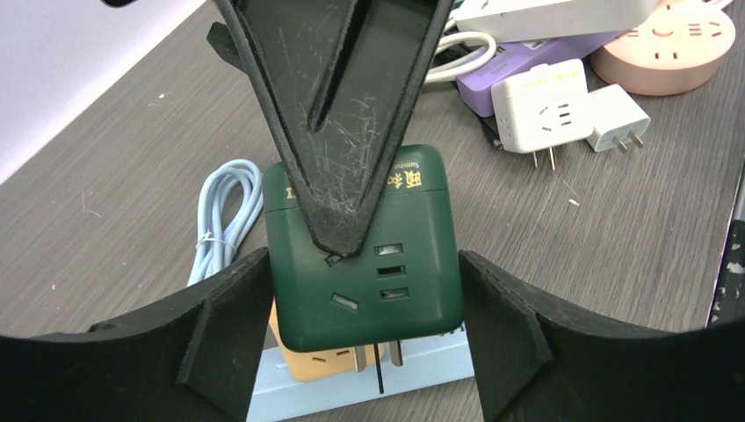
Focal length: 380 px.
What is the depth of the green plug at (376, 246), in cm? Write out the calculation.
Physical size ≈ 5.4 cm
Edges: (270, 260), (454, 236)
Size in the image = sqrt((454 - 270)^2 + (260 - 236)^2) = 186 px
Depth = focal length * physical size / size in the image = 380 * 5.4 / 186 = 11.0 cm
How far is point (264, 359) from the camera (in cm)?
25.4
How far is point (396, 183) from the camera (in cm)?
10.8
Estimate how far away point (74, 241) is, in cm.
39.4
